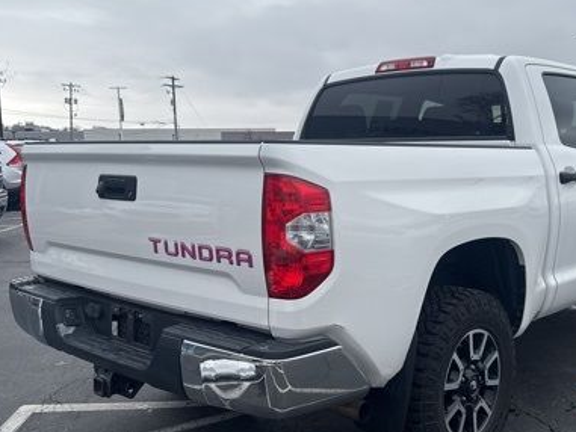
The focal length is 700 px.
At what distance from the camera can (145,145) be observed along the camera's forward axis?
9.92 feet

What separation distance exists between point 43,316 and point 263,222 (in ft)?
4.75

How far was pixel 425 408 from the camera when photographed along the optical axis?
290 centimetres

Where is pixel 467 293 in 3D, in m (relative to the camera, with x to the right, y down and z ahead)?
(0.83, 0.36, 3.13)

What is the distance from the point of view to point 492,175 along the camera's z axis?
3.21 meters

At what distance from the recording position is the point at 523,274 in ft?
11.4

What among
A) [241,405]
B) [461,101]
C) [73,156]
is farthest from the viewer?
[461,101]

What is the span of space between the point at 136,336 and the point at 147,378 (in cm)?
29

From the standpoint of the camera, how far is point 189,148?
2773 mm

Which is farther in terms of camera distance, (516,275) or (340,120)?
(340,120)

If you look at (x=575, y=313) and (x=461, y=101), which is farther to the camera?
(x=575, y=313)

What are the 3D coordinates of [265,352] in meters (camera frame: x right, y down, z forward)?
(-0.08, 0.48, 2.45)

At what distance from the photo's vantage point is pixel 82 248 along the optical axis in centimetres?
339

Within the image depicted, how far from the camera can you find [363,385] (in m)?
2.65

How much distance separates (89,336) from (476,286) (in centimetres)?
190

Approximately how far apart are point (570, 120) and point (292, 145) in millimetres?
2369

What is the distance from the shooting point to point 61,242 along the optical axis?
3.51 m

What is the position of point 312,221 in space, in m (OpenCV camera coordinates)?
(0.09, 0.02, 2.46)

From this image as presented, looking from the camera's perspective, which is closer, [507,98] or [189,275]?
[189,275]

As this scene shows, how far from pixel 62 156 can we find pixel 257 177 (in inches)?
51.9

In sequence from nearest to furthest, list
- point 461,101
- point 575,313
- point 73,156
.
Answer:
point 73,156 → point 461,101 → point 575,313

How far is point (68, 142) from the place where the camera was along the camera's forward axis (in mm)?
3425

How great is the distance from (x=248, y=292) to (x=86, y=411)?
2228 millimetres
